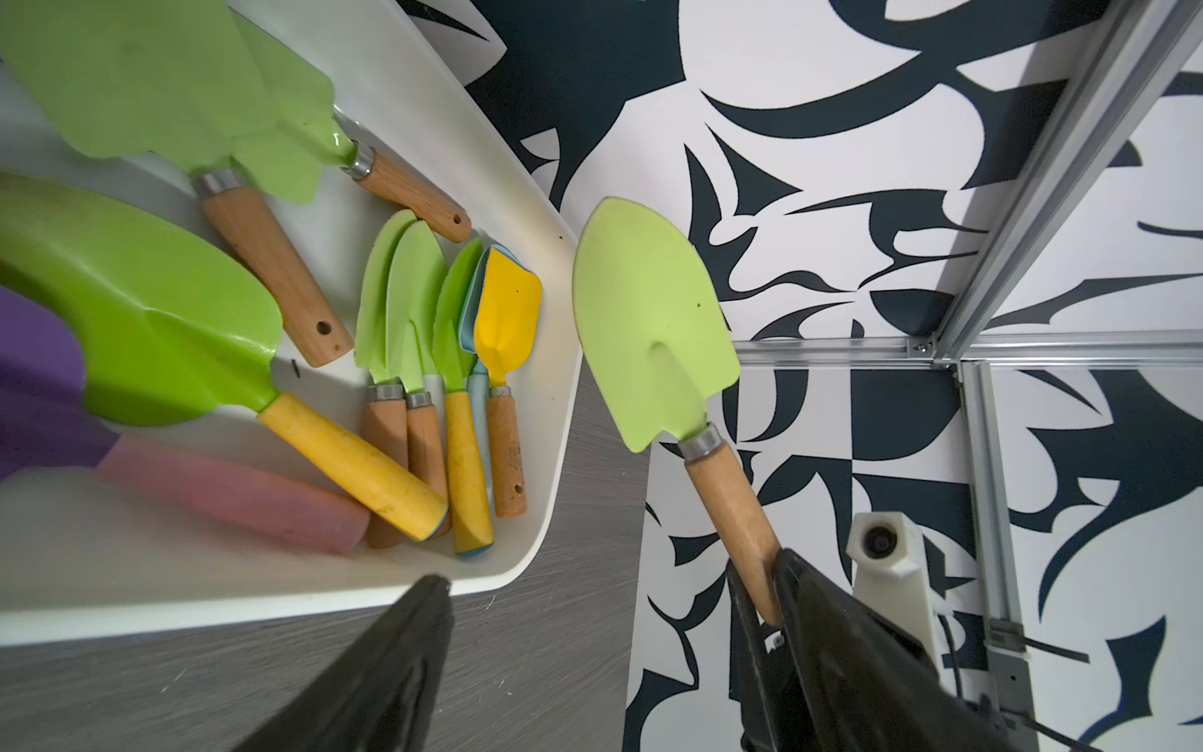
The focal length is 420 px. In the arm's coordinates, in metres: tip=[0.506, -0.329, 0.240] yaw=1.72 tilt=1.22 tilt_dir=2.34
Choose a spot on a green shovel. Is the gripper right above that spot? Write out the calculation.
Green shovel: pixel (650, 326)
Going straight down, the gripper lands at: (192, 517)
Gap right in the picture ≈ 0.074 m
Gap up in the picture ≈ 0.073 m
Picture right, in the arm's axes = (cos(yaw), sin(yaw)) = (cos(1.72), sin(1.72)) = (-0.149, 0.989)
Picture up, in the arm's axes = (-sin(yaw), cos(yaw)) = (-0.989, -0.149)
Move = gap right × picture right + gap up × picture up = 0.074 × (-0.149, 0.989) + 0.073 × (-0.989, -0.149) = (-0.083, 0.062) m
New position = tip + move = (0.506, -0.329) + (-0.083, 0.062) = (0.423, -0.267) m
Distance to move = √((-0.083)² + 0.062²) = 0.104 m
Lined up (within 0.02 m)? 0.104 ≥ 0.02, so no
